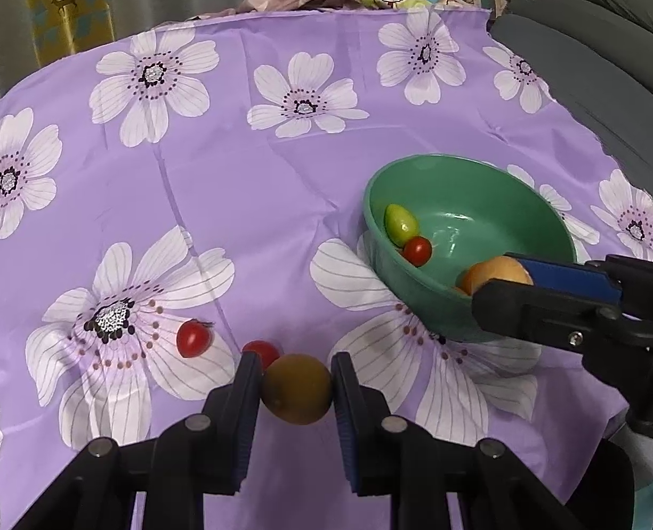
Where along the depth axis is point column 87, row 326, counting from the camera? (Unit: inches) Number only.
8.8
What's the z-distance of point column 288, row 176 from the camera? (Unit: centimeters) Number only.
40.6
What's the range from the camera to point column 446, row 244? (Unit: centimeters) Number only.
34.2
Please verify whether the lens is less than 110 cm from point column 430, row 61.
Yes
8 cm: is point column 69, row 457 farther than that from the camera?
Yes
